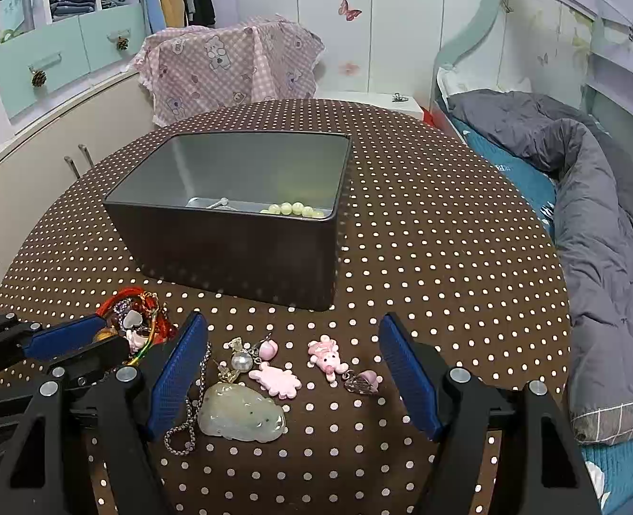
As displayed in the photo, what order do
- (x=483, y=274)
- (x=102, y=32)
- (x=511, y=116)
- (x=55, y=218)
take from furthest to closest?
1. (x=511, y=116)
2. (x=102, y=32)
3. (x=55, y=218)
4. (x=483, y=274)

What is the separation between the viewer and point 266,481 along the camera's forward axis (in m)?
0.103

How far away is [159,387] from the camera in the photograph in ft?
0.223

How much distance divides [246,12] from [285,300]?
5.489 ft

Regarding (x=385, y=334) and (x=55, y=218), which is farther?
(x=55, y=218)

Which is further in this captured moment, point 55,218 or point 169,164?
point 55,218

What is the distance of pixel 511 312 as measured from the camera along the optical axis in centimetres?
16.1

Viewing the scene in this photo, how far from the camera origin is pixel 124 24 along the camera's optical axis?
2.149 feet

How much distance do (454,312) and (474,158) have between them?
225 millimetres

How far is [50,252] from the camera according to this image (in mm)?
203

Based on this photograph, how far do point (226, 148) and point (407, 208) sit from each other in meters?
0.150

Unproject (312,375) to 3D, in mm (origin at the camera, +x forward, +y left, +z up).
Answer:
(141, 1, -60)

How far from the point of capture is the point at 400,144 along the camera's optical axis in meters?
0.313

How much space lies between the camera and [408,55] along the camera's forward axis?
4.100 feet

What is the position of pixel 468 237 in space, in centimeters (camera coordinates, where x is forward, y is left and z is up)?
(20.9, -11.9, 1.4)

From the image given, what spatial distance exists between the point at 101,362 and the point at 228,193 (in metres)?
0.165

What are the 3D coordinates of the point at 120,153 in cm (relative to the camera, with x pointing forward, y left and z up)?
(33.7, 28.1, 14.9)

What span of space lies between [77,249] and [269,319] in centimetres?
19.7

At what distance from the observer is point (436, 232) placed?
0.212m

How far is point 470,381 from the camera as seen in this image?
0.072 meters

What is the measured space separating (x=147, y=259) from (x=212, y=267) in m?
0.053

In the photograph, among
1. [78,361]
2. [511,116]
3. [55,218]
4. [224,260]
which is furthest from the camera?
[511,116]

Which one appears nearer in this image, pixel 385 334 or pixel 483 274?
pixel 385 334
